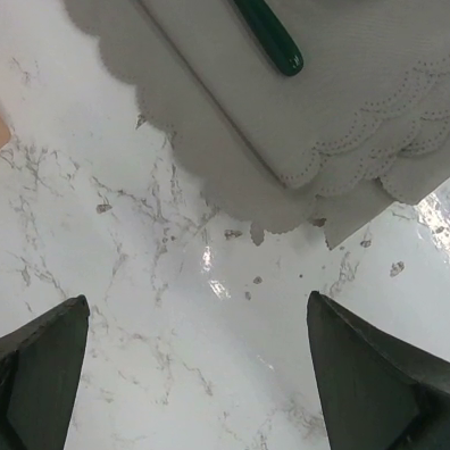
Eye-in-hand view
Query: If I'm looking through this camera, how far away is the handle seen at (276, 42) (centimeters)?
Result: Relative to the camera, the handle seen at (276, 42) sits at a depth of 25 cm.
Query: Is the handle seen at (276, 42) on the gripper's right or left side?
Result: From the hand's current position, the handle seen at (276, 42) is to the right.
